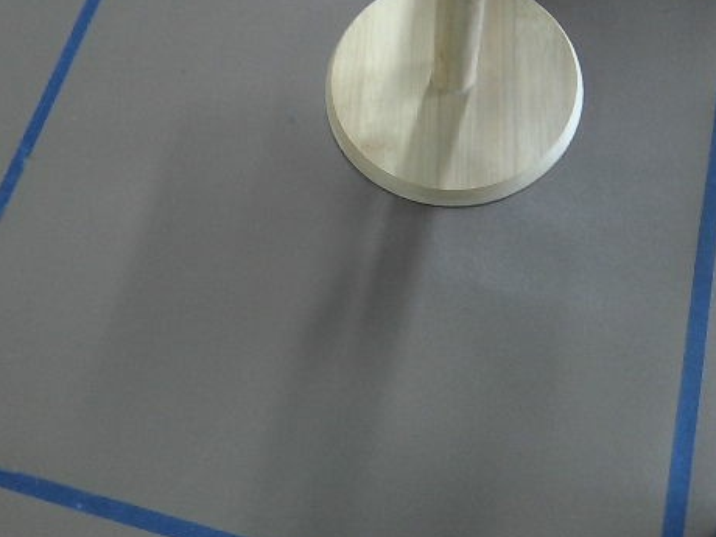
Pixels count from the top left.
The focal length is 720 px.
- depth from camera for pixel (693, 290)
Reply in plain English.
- The camera is separated from pixel (693, 290) by 378 mm.
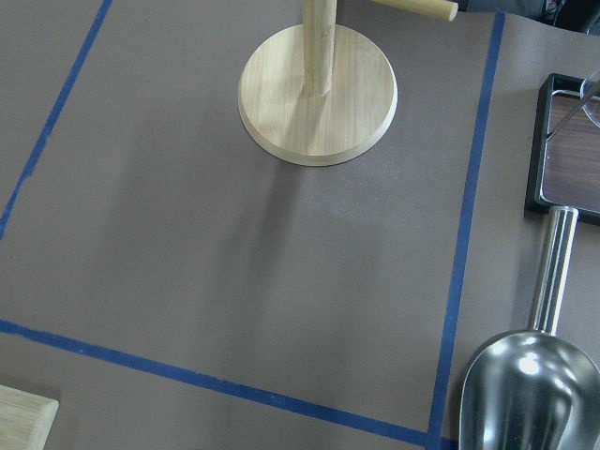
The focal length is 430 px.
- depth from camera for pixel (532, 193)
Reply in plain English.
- The camera is separated from pixel (532, 193) by 369 mm.
